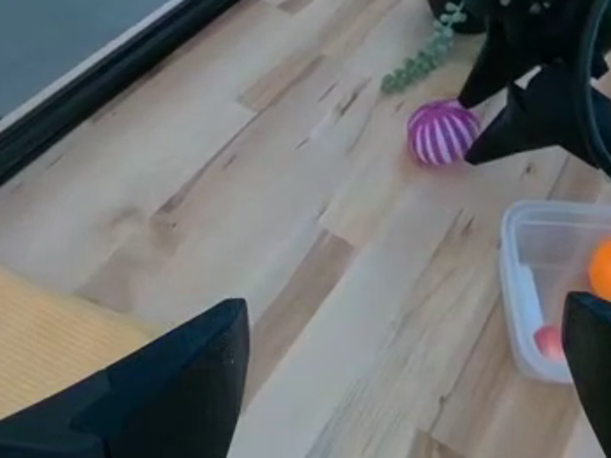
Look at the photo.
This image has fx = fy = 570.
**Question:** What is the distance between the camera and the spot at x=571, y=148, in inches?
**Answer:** About 12.5 in

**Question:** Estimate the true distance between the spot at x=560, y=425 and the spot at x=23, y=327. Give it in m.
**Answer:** About 0.321 m

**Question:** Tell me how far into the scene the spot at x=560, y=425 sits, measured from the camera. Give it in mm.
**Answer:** About 344 mm

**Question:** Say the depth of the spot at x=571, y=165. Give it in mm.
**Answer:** About 457 mm

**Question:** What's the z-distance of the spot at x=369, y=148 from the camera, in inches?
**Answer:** About 17.7 in

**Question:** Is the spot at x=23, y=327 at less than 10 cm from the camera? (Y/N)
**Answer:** N

